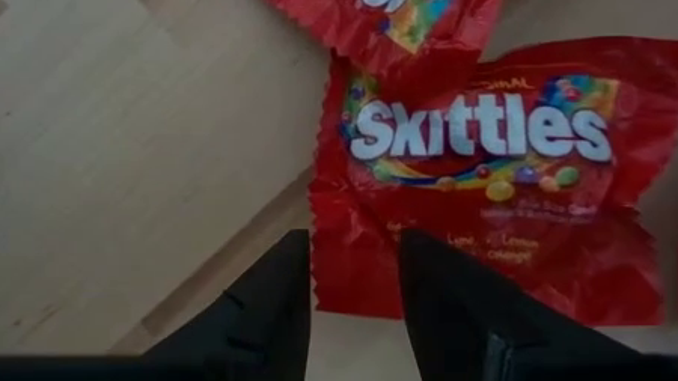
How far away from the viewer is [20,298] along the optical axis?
0.442 feet

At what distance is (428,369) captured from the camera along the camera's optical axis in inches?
3.49

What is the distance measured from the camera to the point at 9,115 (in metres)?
0.132

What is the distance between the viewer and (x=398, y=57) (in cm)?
10.4

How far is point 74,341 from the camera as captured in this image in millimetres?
135

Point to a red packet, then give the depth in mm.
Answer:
[497, 178], 108 mm

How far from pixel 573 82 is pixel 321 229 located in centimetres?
6.6

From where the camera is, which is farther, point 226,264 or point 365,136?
point 226,264

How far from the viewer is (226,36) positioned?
129 millimetres

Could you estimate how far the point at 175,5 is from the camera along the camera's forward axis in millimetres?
129

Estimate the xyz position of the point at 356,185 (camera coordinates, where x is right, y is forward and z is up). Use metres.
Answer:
(0.004, 0.112, 0.001)

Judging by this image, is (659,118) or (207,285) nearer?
(659,118)

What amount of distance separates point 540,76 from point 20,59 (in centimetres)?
13.8

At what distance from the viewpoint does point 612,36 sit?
0.381 feet

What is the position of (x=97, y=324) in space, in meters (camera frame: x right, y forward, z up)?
(-0.069, 0.135, -0.038)

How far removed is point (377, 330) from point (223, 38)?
0.089 meters
